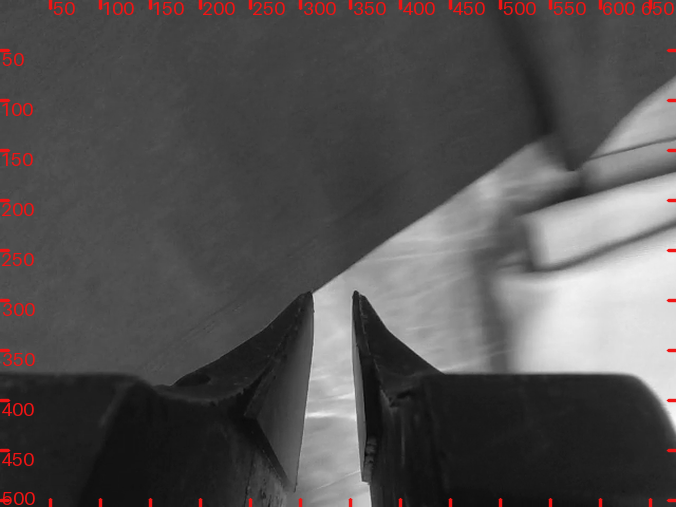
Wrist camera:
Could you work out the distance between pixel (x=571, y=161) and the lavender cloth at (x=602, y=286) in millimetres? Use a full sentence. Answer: The actual distance between pixel (x=571, y=161) and the lavender cloth at (x=602, y=286) is close to 54 mm.
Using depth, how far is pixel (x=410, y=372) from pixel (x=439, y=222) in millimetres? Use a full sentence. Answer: The distance separating pixel (x=410, y=372) and pixel (x=439, y=222) is roughly 117 mm.
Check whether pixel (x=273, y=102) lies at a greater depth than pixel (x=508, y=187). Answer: no
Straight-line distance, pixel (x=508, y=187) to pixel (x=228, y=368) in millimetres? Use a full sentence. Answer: The 3D distance between pixel (x=508, y=187) and pixel (x=228, y=368) comes to 146 mm.
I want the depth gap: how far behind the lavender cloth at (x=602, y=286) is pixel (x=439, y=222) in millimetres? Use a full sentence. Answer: The additional distance from the camera to pixel (x=439, y=222), beyond the lavender cloth at (x=602, y=286), is 34 mm.
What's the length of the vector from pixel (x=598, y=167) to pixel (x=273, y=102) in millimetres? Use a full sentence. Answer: distance from pixel (x=598, y=167) to pixel (x=273, y=102) is roughly 135 mm
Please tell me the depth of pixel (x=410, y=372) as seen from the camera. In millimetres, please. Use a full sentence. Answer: Measured from the camera, pixel (x=410, y=372) is 79 mm away.
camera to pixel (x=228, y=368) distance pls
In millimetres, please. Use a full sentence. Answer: Relative to the camera, pixel (x=228, y=368) sits at a depth of 82 mm.
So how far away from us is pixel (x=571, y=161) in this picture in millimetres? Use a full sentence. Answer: From the lens, pixel (x=571, y=161) is about 171 mm away.
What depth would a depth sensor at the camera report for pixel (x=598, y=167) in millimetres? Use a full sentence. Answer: Pixel (x=598, y=167) has a depth from the camera of 173 mm.
